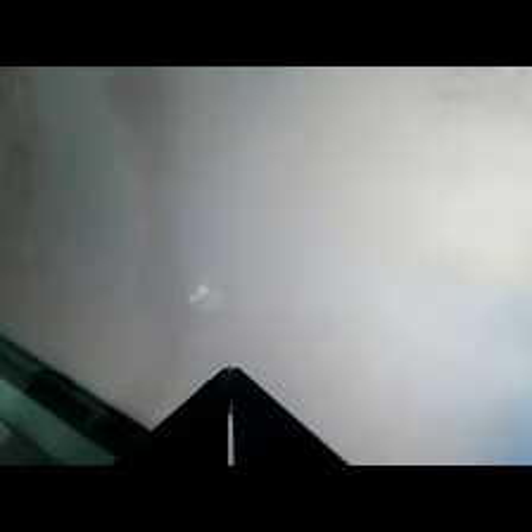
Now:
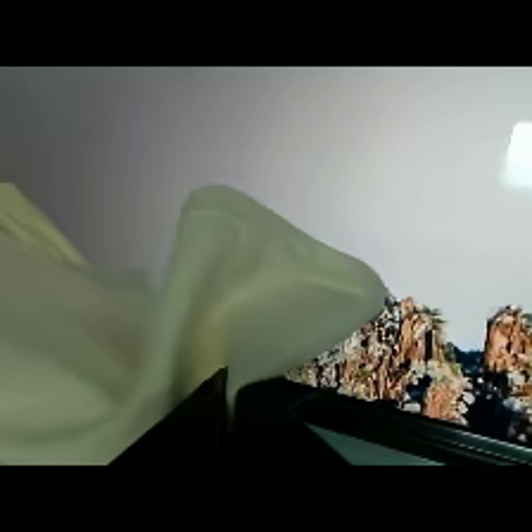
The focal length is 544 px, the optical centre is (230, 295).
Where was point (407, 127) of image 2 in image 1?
out of view
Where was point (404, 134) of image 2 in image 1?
out of view
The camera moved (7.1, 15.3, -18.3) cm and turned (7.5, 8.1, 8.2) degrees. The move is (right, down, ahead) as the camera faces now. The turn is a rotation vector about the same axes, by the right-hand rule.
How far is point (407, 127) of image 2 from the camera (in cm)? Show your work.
Match in image 1: out of view, so can't triangulate
Depth ≈ 43.8 cm
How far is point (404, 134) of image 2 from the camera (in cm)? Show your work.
Match in image 1: out of view, so can't triangulate
Depth ≈ 43.9 cm
